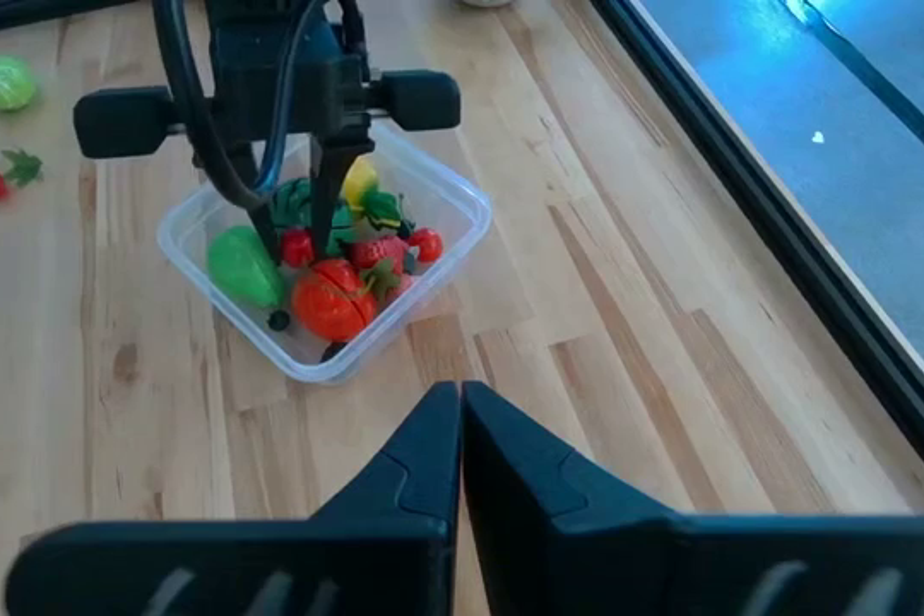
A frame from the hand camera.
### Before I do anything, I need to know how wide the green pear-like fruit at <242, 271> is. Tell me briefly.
4.1 cm, roughly.

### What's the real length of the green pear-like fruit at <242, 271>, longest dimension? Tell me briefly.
Approximately 6.0 cm.

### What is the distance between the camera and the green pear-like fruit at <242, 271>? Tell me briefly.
Looks like 37.4 cm.

